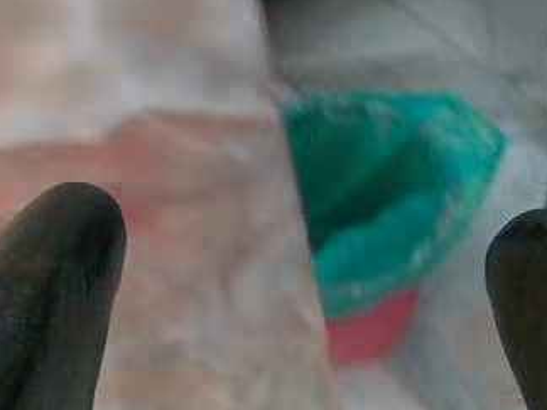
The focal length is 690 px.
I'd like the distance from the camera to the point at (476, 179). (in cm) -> 67.9 cm
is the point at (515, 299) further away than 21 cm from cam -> nope
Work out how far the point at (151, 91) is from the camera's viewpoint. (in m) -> 0.205 m
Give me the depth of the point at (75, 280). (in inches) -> 3.0 in
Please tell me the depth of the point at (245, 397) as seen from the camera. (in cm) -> 35.6 cm
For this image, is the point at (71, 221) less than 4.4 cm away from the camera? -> nope
